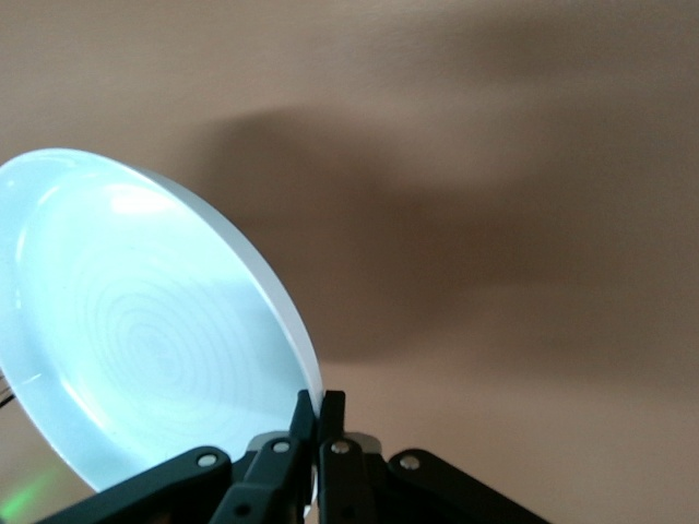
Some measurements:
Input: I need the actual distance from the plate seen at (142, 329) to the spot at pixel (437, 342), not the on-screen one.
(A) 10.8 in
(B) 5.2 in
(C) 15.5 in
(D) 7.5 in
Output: (D) 7.5 in
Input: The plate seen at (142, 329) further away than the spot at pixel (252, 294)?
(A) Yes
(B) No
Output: (A) Yes
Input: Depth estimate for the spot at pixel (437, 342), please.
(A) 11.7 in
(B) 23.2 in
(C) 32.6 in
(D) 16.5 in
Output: (A) 11.7 in
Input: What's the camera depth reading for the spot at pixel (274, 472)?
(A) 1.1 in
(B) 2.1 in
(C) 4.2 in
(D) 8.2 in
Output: (C) 4.2 in
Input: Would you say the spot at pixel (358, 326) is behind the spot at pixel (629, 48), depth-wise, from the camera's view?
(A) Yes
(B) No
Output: (A) Yes
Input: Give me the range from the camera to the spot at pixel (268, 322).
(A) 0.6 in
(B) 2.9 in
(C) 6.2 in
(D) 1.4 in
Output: (C) 6.2 in
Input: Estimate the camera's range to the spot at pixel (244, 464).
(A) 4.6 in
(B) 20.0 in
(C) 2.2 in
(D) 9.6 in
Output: (A) 4.6 in
